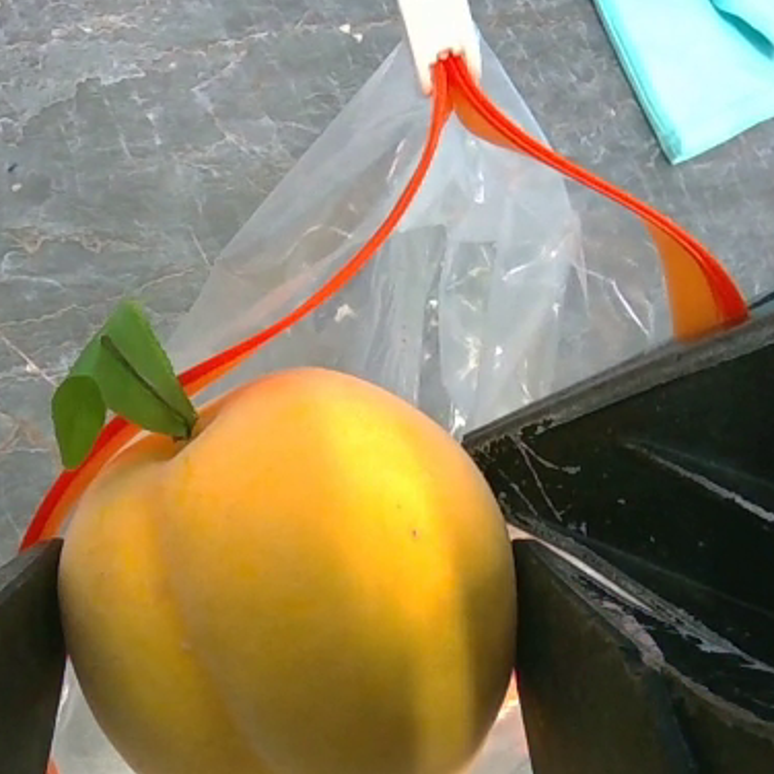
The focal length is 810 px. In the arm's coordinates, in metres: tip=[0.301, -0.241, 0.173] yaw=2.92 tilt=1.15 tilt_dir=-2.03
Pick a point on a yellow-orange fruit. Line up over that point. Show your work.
Yellow-orange fruit: pixel (291, 581)
Going straight down, the gripper lands at: (290, 559)
Gap right in the image ≈ -0.017 m
Gap up in the image ≈ -0.006 m
Image right, in the arm's axes = (cos(yaw), sin(yaw)) = (cos(2.92), sin(2.92)) = (-0.976, 0.220)
Image up, in the arm's axes = (-sin(yaw), cos(yaw)) = (-0.220, -0.976)
Move = gap right × image right + gap up × image up = -0.017 × (-0.976, 0.220) + (-0.006) × (-0.220, -0.976) = (0.018, 0.002) m
Goal = tip + move = (0.301, -0.241) + (0.018, 0.002) = (0.319, -0.239) m
Length of the move = √(0.018² + 0.002²) = 0.018 m
Lined up to begin with (within 0.02 m)? 0.018 < 0.02, so yes
